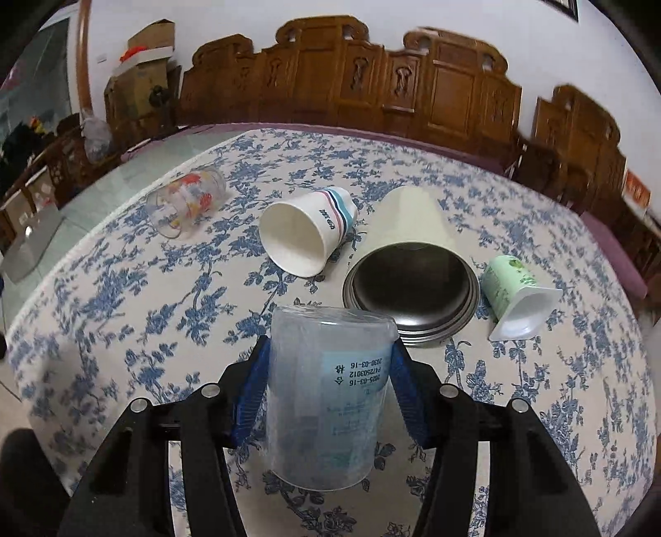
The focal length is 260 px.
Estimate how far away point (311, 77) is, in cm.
102.9
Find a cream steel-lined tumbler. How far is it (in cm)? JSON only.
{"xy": [413, 264], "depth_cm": 17.2}
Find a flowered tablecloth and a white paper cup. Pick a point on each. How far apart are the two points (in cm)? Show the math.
Flowered tablecloth: pixel (165, 289), depth ≈ 21.4 cm
White paper cup: pixel (306, 236), depth ≈ 20.9 cm
Difference in the image plane ≈ 14.9 cm
Depth difference = 21.4 − 20.9 = 0.5 cm
Distance = √(difference in the image plane² + depth difference²) = √(14.9² + 0.5²) = 14.9 cm
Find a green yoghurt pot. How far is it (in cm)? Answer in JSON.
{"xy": [517, 293], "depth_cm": 15.8}
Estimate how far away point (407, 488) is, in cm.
11.2
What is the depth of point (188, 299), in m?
0.207
